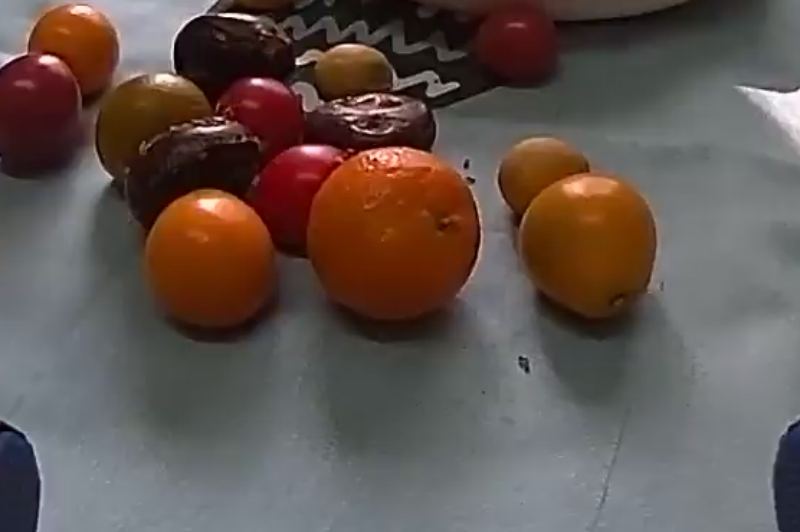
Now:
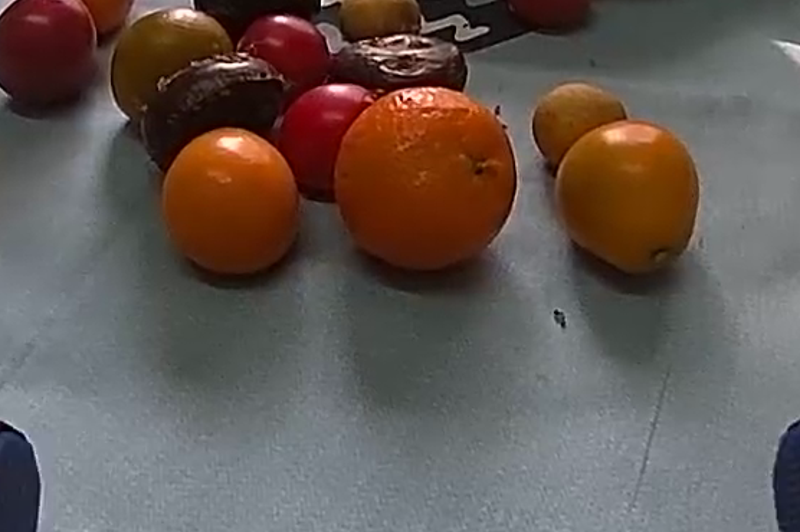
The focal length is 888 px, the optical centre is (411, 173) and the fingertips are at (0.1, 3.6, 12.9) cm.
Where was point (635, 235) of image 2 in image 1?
[595, 282]
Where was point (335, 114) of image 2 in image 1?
[309, 173]
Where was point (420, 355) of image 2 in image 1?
[390, 402]
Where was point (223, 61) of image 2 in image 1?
[201, 125]
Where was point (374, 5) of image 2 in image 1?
[347, 64]
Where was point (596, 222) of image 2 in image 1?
[557, 271]
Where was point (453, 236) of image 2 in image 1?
[421, 288]
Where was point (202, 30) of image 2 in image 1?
[181, 94]
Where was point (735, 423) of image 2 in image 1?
[690, 459]
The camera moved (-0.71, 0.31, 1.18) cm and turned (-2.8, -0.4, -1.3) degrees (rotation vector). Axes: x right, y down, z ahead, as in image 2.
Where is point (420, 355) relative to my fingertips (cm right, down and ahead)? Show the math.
In image 1: (390, 402)
Lens distortion: small
Corrected for the turn = (390, 402) rotated by (2.8, 0.4, 1.3) degrees = (392, 356)
Parallax in x = 392 - 420 = -28 px
Pixels from centre = 392 - 411 = -19 px
Depth = (focal length * move right - pixels from centre * move ahead) / parallax = (888 * (-0.71) - (-19) * 1.18) / (-28) = (-630.48 - (-22.42)) / (-28) = -608.06 / (-28) = 21.7 cm
Right of the camera = (x - centre x) * depth / focal length = (420 - 411) * 21.7 / 888 = 0.2 cm
Down from the camera = (y - centre y) * depth / focal length = (355 - 173) * 21.7 / 888 = 4.4 cm
Offset = (right, down, depth) - fingertips = (0.2, 4.4, 21.7) - (0.1, 3.6, 12.9) = (0.1, 0.8, 8.8) cm
Would the fingertips close on that exact spot? no
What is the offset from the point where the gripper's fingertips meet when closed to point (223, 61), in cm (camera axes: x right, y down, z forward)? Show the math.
In image 1: (201, 125)
Lens distortion: small
Corrected for the turn = (201, 125) rotated by (2.8, 0.4, 1.3) degrees = (208, 77)
Parallax in y = 77 - 61 = 16 px
Pixels from centre = 77 - 173 = -96 px
Depth = (focal length * move down - pixels from centre * move ahead) / parallax = (888 * 0.31 - (-96) * 1.18) / 16 = (275.28 - (-113.28)) / 16 = 388.56 / 16 = 24.3 cm
Right of the camera = (x - centre x) * depth / focal length = (223 - 411) * 24.3 / 888 = -5.1 cm
Down from the camera = (y - centre y) * depth / focal length = (61 - 173) * 24.3 / 888 = -3.1 cm
Offset = (right, down, depth) - fingertips = (-5.1, -3.1, 24.3) - (0.1, 3.6, 12.9) = (-5.2, -6.7, 11.4) cm
Would the fingertips close on that exact spot? no
